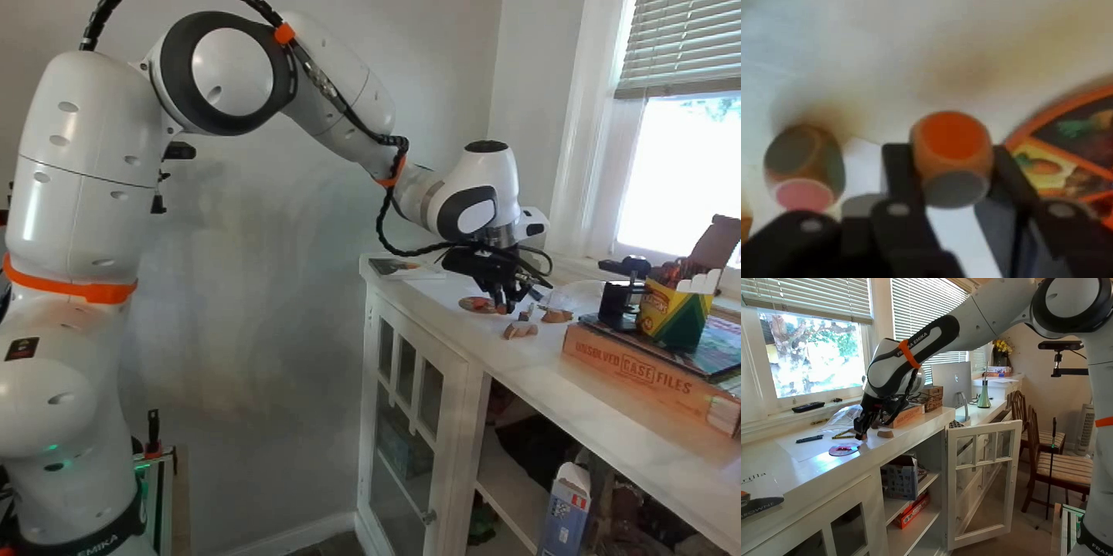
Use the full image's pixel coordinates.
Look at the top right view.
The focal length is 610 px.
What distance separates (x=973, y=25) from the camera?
15.1cm

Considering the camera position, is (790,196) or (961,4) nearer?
(961,4)

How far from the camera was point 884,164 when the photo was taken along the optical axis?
0.154 metres

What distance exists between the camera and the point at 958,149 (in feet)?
0.492

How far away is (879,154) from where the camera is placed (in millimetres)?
185

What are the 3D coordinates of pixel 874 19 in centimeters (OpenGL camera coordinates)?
(-1.3, 2.9, -14.7)

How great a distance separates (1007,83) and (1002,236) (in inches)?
1.68

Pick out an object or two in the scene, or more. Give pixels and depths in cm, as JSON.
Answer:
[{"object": "small rounded wooden die", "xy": [952, 138], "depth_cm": 15.3}]

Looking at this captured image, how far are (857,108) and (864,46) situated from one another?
23 mm

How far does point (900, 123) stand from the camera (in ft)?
0.575

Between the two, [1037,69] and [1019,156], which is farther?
[1019,156]

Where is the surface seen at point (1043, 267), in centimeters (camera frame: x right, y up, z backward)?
(2.2, -2.5, -12.2)

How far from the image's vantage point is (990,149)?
0.154 m

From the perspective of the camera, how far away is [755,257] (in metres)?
0.106

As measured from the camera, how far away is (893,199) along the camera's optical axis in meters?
0.132

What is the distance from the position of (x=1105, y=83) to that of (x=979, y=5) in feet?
0.146

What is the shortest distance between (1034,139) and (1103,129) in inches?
0.72

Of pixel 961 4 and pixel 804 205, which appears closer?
pixel 961 4
